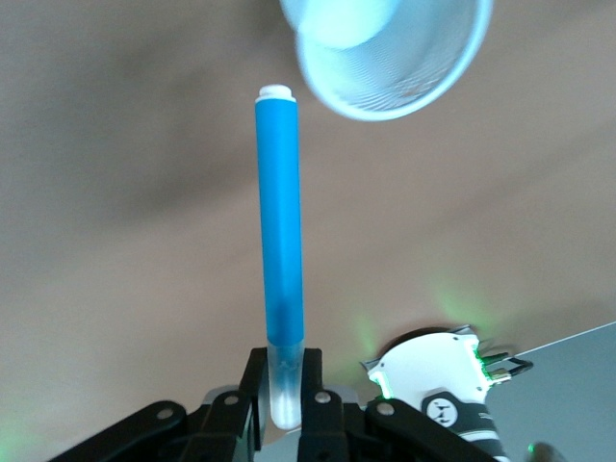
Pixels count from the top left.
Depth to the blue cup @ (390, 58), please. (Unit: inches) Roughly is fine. Roughly 9 inches from the viewpoint.
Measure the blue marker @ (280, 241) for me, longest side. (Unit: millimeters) It comes to about 130 millimeters.
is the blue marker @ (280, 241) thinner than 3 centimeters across yes
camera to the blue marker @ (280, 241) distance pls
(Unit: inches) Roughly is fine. Depth: 5 inches.
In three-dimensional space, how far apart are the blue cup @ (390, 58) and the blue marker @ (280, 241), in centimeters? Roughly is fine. Looks like 17 centimeters.
